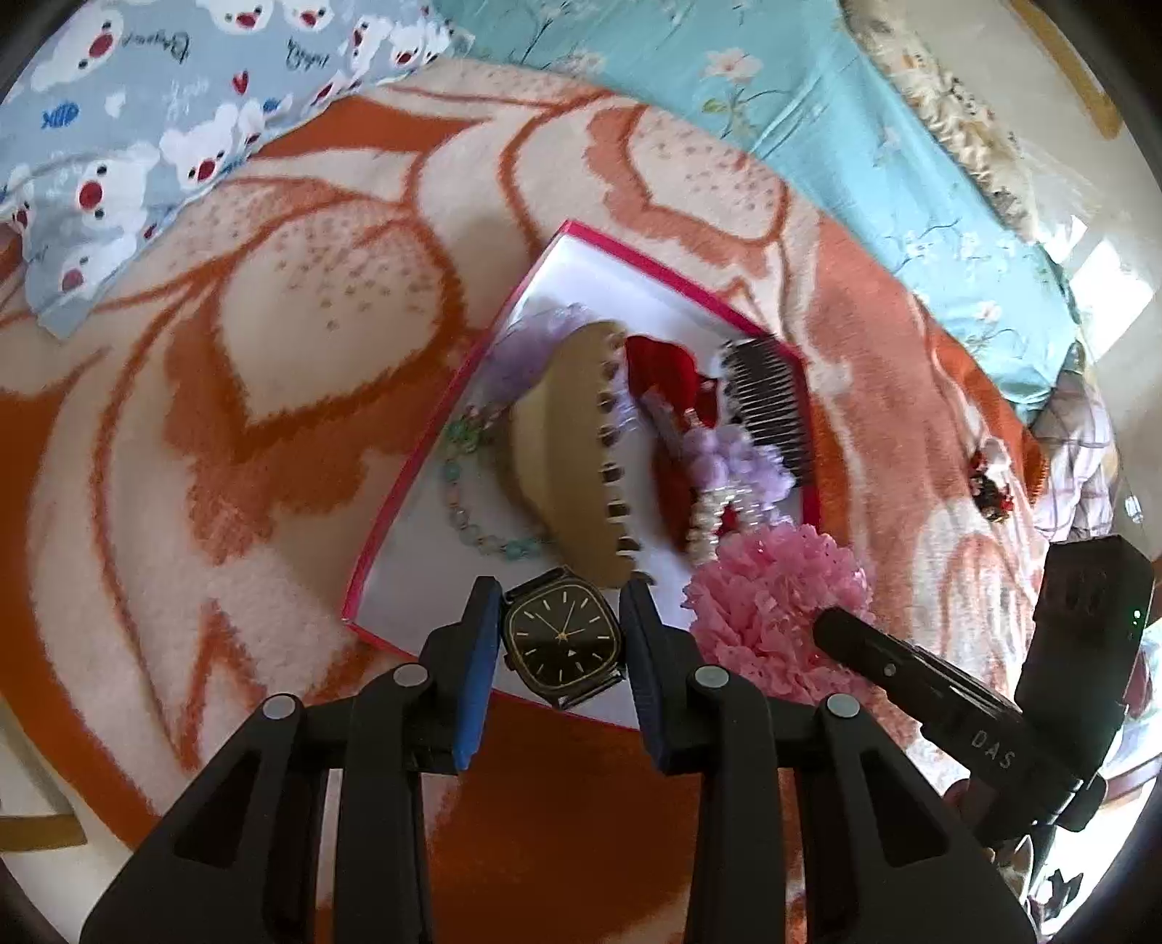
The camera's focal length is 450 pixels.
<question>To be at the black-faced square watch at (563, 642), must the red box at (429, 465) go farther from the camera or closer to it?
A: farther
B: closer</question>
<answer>B</answer>
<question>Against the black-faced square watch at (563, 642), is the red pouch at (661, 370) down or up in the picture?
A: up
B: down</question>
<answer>A</answer>
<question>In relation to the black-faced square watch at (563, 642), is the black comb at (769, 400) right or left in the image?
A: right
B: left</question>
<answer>A</answer>
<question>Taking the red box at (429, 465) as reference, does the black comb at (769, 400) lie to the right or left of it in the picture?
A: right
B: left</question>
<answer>A</answer>
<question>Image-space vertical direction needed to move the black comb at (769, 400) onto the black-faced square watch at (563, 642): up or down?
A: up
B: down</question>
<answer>B</answer>
